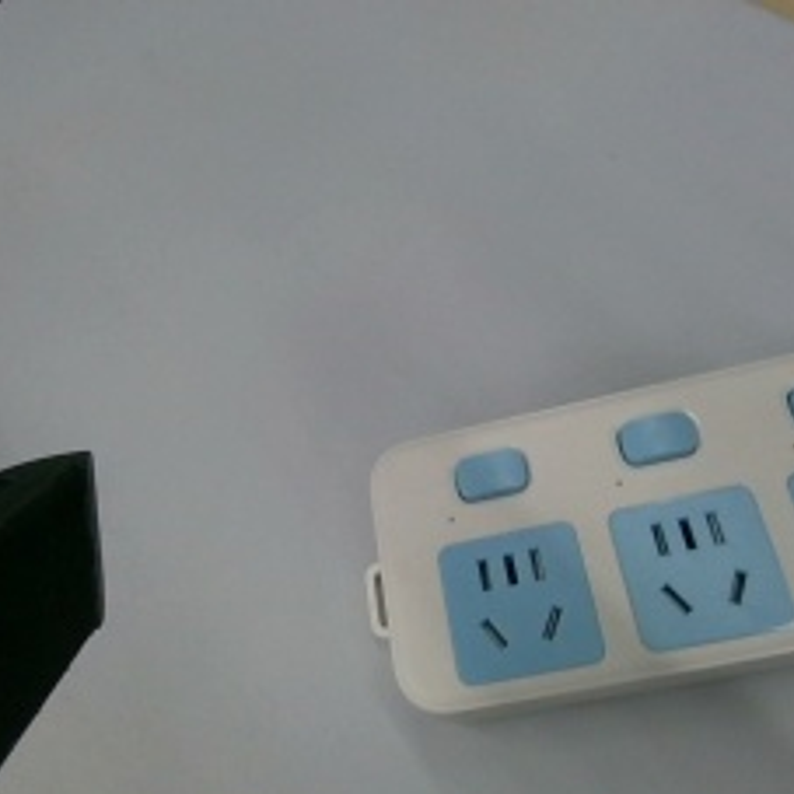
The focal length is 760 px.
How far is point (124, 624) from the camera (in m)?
0.23
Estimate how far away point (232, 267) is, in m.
0.29
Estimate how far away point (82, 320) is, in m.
0.29
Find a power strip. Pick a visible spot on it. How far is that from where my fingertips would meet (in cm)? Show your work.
Where the fingertips would meet: pixel (443, 463), depth ≈ 11.2 cm
Power strip: pixel (610, 529), depth ≈ 18.2 cm
Ahead = object depth - fingertip depth = 18.2 - 11.2 = 7.0 cm
Right of the fingertips ≈ 4.5 cm
Down from the fingertips ≈ 2.0 cm
Straight-line distance = √(ahead² + right² + down²) = √(7.0² + 4.5² + 2.0²) = 8.6 cm
